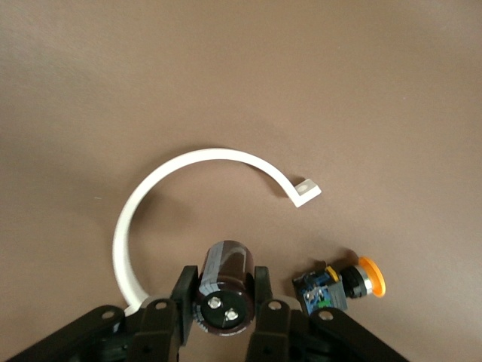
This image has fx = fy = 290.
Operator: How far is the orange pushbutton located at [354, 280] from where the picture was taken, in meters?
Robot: It's about 0.261 m away.
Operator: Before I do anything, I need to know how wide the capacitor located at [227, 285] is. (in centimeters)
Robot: I'd say 2.6 cm.
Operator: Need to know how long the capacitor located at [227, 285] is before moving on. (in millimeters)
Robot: 51 mm.
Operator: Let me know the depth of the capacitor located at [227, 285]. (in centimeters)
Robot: Somewhere near 12.9 cm.
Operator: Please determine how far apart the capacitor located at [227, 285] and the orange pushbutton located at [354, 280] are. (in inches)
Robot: Around 6.9 in, point to point.
